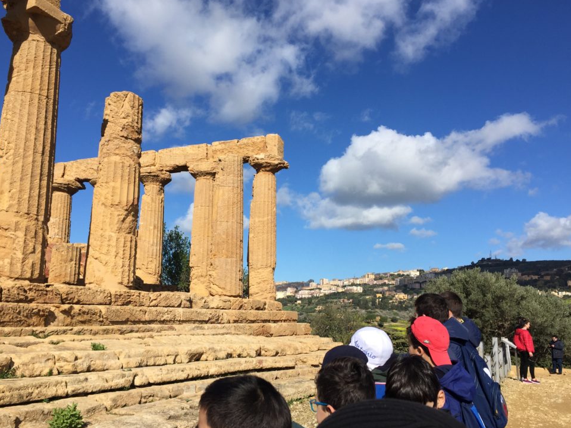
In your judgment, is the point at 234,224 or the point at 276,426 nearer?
the point at 276,426

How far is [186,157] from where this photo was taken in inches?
726

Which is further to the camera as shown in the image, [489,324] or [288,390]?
[489,324]

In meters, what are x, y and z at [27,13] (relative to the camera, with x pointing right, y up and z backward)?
(-5.04, 3.91, -9.22)

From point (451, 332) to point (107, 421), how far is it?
395cm

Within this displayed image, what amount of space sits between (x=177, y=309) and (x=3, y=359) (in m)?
5.61

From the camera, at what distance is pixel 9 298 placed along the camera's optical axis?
26.2 ft

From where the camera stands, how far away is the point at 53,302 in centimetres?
867

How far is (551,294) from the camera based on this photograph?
1002 inches

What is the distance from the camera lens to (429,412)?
1015mm

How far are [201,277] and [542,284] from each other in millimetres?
65859

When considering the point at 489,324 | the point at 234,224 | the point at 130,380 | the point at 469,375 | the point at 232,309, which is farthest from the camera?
the point at 489,324

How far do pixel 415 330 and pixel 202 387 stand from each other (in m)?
5.15

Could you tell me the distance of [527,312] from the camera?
71.7 ft

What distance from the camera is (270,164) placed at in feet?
56.7

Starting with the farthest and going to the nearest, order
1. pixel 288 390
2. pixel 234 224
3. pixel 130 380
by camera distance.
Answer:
pixel 234 224 → pixel 288 390 → pixel 130 380

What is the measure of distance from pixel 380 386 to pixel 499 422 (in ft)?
2.87

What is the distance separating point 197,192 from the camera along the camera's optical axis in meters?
18.6

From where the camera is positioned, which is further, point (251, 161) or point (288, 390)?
point (251, 161)

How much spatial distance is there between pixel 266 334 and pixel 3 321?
26.3ft

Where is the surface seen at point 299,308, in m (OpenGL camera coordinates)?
(1.72, -11.71, -59.03)

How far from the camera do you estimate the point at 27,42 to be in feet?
30.4

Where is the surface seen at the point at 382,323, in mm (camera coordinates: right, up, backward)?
(8558, -9615, -41935)
